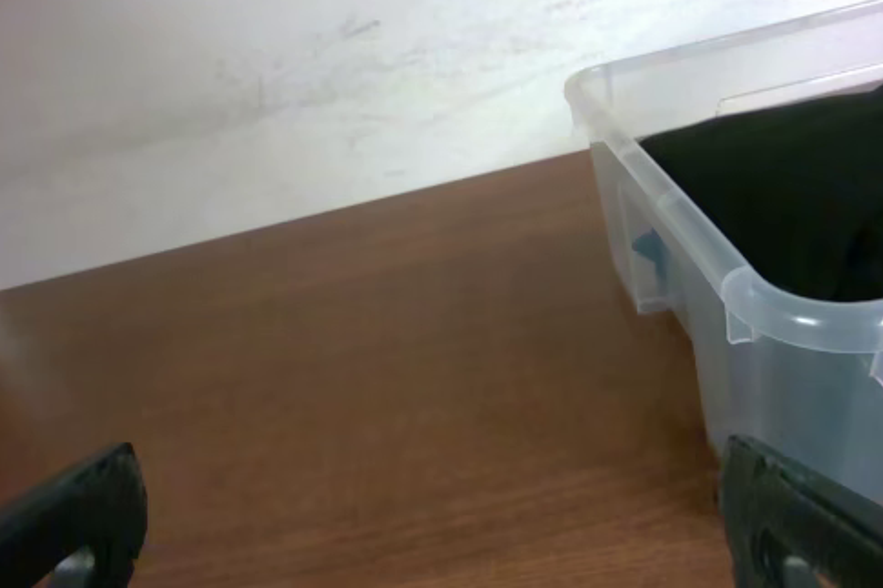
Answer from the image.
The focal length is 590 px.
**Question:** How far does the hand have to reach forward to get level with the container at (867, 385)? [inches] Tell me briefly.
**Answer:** The container at (867, 385): 2.6 inches.

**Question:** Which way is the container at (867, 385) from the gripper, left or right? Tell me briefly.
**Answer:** Hmm, right.

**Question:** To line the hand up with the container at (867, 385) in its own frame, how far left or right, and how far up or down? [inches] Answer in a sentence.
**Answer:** Move the gripper 4.9 inches to the right and 1.3 inches down.

